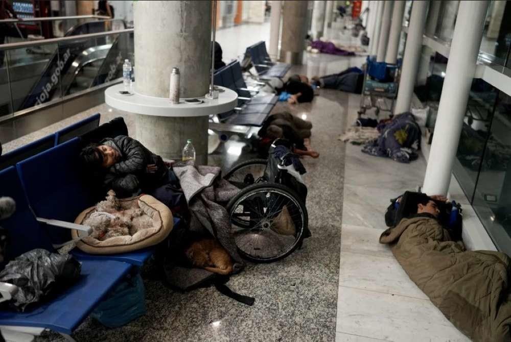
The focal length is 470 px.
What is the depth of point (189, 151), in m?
4.418
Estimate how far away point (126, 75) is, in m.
4.820
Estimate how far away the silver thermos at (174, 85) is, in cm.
408.2
